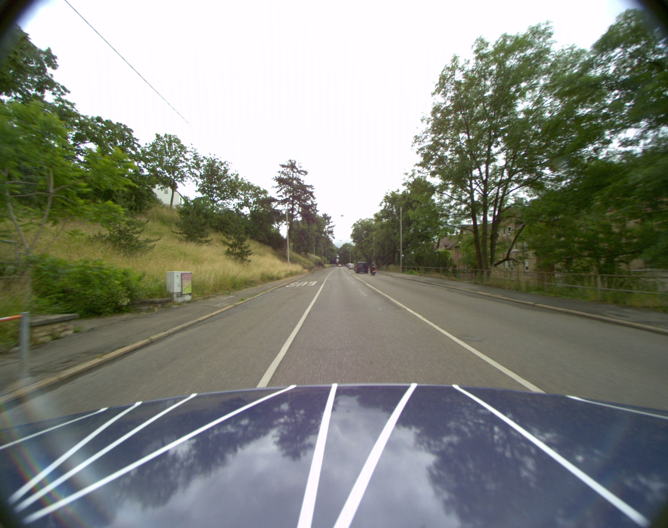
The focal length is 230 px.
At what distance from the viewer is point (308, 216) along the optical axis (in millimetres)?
41616

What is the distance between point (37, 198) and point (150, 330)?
4290 mm

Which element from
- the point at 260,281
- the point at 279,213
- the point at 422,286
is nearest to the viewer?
the point at 422,286

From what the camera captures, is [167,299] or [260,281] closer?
[167,299]

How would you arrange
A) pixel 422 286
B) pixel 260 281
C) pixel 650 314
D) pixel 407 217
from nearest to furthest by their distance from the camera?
pixel 650 314
pixel 422 286
pixel 260 281
pixel 407 217

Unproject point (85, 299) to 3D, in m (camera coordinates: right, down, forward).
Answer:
(-7.91, 1.04, 7.42)

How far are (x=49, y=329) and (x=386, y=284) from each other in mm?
15116

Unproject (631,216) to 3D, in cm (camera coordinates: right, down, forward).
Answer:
(902, -151, 715)

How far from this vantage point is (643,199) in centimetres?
675

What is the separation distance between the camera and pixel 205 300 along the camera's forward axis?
11.2m

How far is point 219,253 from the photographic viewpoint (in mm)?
24269

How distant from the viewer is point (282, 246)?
48.7 m

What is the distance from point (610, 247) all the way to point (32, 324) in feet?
74.1

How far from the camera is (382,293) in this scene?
11.9m

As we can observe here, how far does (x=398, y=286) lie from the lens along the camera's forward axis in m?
15.4

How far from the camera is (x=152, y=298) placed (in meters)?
9.20

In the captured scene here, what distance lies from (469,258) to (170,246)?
33.3 metres

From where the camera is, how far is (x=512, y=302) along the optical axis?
9047 mm

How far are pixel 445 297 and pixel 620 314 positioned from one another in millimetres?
4819

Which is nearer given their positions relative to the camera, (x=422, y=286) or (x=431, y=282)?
(x=422, y=286)

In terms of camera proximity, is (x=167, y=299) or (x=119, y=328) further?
(x=167, y=299)

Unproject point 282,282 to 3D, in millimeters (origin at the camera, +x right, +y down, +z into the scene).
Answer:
(-5055, 1485, 22407)

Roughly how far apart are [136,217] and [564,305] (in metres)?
22.2
